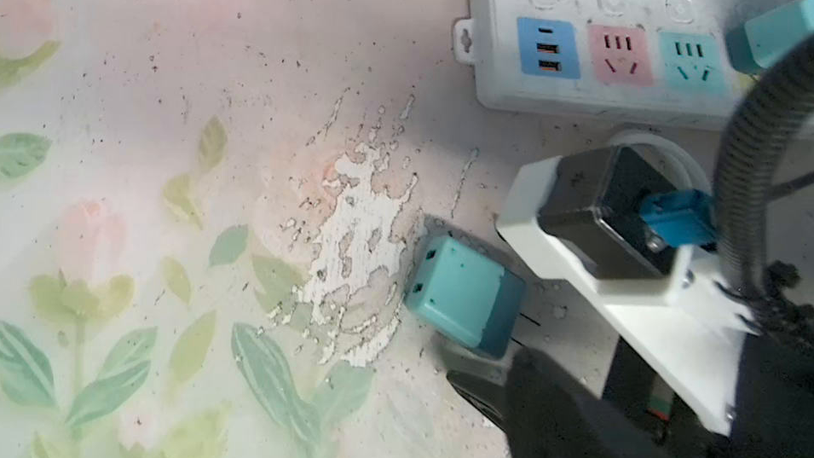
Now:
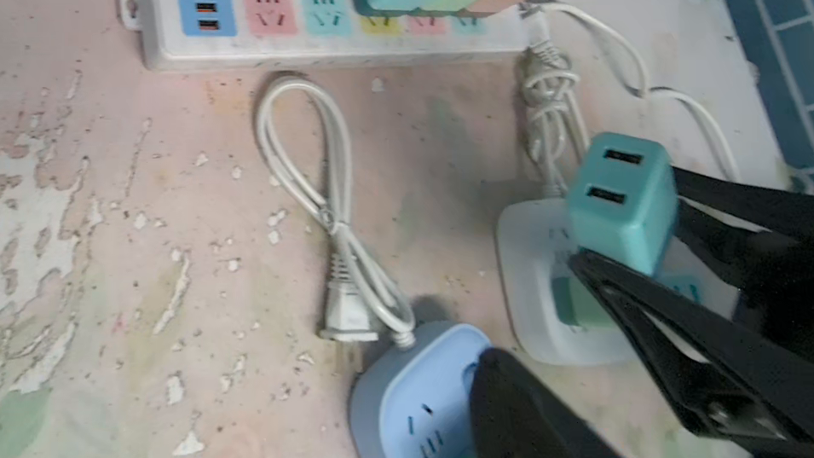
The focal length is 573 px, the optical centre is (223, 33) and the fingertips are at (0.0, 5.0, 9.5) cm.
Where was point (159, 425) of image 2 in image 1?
[473, 441]
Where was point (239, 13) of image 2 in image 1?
[583, 57]
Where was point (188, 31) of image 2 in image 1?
[527, 70]
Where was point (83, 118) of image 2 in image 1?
[414, 138]
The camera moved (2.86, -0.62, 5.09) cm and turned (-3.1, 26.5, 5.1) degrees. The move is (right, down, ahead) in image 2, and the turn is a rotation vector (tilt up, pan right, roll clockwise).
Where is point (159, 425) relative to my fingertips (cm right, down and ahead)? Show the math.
Same point in image 1: (473, 441)
Lens distortion: small
With the camera's turn undone = (473, 441) rotated by (3.1, -26.5, -5.1) degrees = (220, 352)
Disparity in y = 352 - 425 = -73 px
Pixels from centre = 352 - 33 = 319 px
Depth = (focal length × move down - pixels from centre × move ahead) / disparity = (573 × (-0.62) - 319 × 5.09) / (-73) = (-355.26 - 1623.71) / (-73) = -1978.97 / (-73) = 27.1 cm
Right of the camera ≈ -3.0 cm
Down from the camera ≈ 17.2 cm
From the fingertips = (right, down, depth) - fingertips = (-3.0, 17.2, 27.1) - (0.0, 5.0, 9.5) = (-3.0, 12.2, 17.6) cm
Is that point where the fingertips would close? no
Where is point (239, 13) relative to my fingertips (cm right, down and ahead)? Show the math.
Same point in image 1: (583, 57)
Lens distortion: small
With the camera's turn undone = (583, 57) rotated by (3.1, -26.5, -5.1) degrees = (279, 8)
Disparity in x = 279 - 239 = 40 px
Pixels from centre = 279 - 223 = 56 px
Depth = (focal length × move right - pixels from centre × move ahead) / disparity = (573 × 2.86 - 56 × 5.09) / 40 = (1638.78 - 285.04) / 40 = 1353.74 / 40 = 33.8 cm
Right of the camera = (x - centre x) × depth / focal length = (239 - 223) × 33.8 / 573 = 0.9 cm
Down from the camera = (y - centre y) × depth / focal length = (13 - 33) × 33.8 / 573 = -1.2 cm
From the fingertips = (right, down, depth) - fingertips = (0.9, -1.2, 33.8) - (0.0, 5.0, 9.5) = (0.9, -6.2, 24.3) cm
Is that point where the fingertips would close? no
